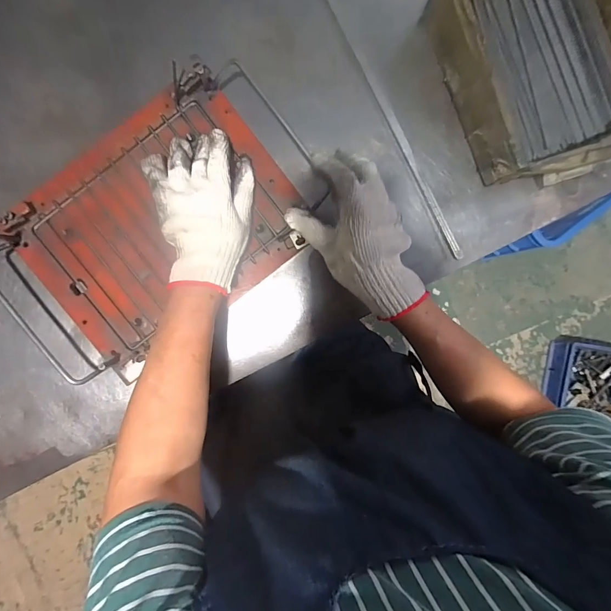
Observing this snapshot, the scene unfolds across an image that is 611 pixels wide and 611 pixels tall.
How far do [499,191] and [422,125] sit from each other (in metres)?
0.124

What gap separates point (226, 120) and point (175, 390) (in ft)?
1.020

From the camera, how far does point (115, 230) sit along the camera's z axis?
0.400 m

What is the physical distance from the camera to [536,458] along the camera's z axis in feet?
0.929

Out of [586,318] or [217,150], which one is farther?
[586,318]

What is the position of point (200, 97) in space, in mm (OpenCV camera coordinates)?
(-123, -243, 402)

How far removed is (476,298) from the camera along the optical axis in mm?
1157

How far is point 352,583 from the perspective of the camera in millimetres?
197

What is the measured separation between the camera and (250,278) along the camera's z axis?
0.415 m

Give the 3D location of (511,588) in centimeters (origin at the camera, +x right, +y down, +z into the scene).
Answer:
(10.5, 14.5, 18.2)

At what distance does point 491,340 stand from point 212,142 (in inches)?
42.59

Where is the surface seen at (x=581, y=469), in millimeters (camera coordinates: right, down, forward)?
(194, 116, 252)

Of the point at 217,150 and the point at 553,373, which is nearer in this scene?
the point at 217,150

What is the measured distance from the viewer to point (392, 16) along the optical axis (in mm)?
424

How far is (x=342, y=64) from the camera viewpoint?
0.421 meters

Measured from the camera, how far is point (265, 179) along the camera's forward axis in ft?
1.351

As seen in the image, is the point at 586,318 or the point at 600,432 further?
the point at 586,318

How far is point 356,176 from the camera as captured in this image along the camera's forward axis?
1.091 feet

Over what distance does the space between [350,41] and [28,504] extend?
1.588m

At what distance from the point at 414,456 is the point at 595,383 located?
120.2 centimetres

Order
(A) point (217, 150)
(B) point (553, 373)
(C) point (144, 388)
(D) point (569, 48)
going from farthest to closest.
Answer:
1. (B) point (553, 373)
2. (D) point (569, 48)
3. (A) point (217, 150)
4. (C) point (144, 388)

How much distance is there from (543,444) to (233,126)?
17.47 inches

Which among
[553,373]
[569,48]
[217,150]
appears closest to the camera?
[217,150]
